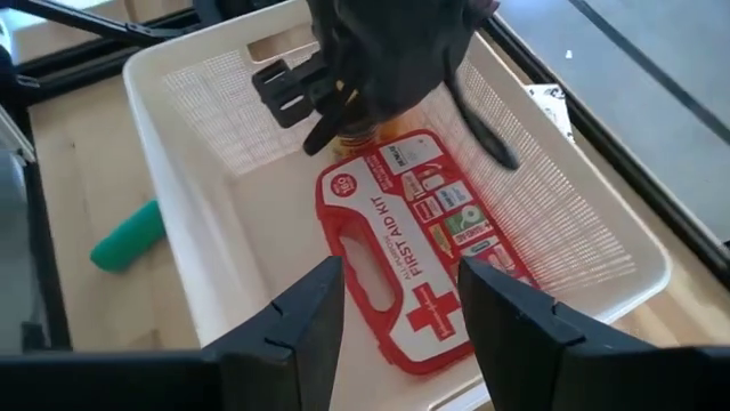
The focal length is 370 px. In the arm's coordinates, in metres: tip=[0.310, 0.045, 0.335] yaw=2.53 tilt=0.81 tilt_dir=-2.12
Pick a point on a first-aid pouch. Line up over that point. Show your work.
First-aid pouch: pixel (416, 247)
Spot straight below the gripper: (405, 347)
Gap right in the picture ≈ 0.014 m
Gap up in the picture ≈ 0.094 m
Picture right, in the arm's axes = (cos(yaw), sin(yaw)) = (cos(2.53), sin(2.53)) = (-0.819, 0.574)
Picture up, in the arm's axes = (-sin(yaw), cos(yaw)) = (-0.574, -0.819)
Move = gap right × picture right + gap up × picture up = 0.014 × (-0.819, 0.574) + 0.094 × (-0.574, -0.819) = (-0.065, -0.069) m
Target = tip + move = (0.310, 0.045) + (-0.065, -0.069) = (0.245, -0.024) m
Length of the move = √((-0.065)² + (-0.069)²) = 0.095 m
Lined up before the move (within 0.02 m)? 0.095 ≥ 0.02, so no
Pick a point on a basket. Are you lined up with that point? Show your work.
Basket: pixel (181, 171)
Spot straight below the gripper: (405, 347)
Gap right in the picture ≈ -0.196 m
Gap up in the picture ≈ 0.141 m
Picture right, in the arm's axes = (cos(yaw), sin(yaw)) = (cos(2.53), sin(2.53)) = (-0.819, 0.574)
Picture up, in the arm's axes = (-sin(yaw), cos(yaw)) = (-0.574, -0.819)
Move = gap right × picture right + gap up × picture up = -0.196 × (-0.819, 0.574) + 0.141 × (-0.574, -0.819) = (0.080, -0.228) m
Target = tip + move = (0.310, 0.045) + (0.080, -0.228) = (0.390, -0.183) m
Length of the move = √(0.080² + (-0.228)²) = 0.242 m
Lined up (within 0.02 m)? 0.242 ≥ 0.02, so no
